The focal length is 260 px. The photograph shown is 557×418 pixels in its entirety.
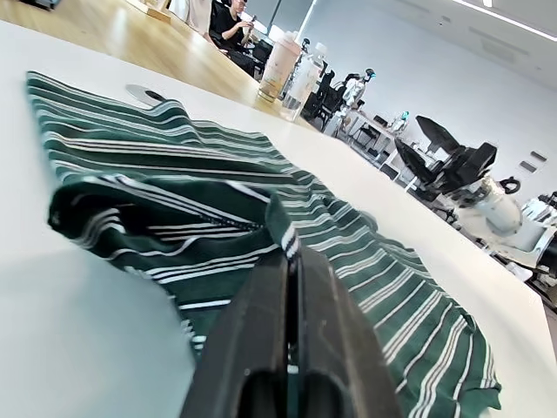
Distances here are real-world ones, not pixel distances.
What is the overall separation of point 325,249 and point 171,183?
0.613 ft

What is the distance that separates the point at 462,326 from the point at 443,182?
197mm

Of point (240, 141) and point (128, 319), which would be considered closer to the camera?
point (128, 319)

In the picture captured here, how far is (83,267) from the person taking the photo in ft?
0.431

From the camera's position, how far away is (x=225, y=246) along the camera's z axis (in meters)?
0.109

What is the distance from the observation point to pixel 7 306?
0.342ft

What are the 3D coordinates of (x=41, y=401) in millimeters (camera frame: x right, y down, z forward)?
(-86, 61, 91)

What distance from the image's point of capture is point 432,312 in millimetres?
273

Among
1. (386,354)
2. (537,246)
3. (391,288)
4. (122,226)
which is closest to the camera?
(122,226)

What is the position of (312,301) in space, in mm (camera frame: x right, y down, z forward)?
(7, 18, 65)

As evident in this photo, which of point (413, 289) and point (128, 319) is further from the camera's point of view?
point (413, 289)

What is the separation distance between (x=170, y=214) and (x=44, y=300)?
7.1 centimetres

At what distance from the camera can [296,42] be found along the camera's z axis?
72.1 centimetres

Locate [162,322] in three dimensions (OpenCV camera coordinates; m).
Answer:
(-0.060, 0.047, 0.130)

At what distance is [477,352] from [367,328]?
0.900ft

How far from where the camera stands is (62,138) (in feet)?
0.602

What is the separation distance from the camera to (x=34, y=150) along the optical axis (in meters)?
0.169

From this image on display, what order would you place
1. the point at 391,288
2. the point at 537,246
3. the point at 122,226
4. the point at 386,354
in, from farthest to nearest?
the point at 537,246, the point at 391,288, the point at 386,354, the point at 122,226

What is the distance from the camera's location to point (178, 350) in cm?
12.5

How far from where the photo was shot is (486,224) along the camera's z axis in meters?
0.387

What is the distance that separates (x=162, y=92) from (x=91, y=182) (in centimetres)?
32.8

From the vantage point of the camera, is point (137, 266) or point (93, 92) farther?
point (93, 92)

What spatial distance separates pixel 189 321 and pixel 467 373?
0.242 m
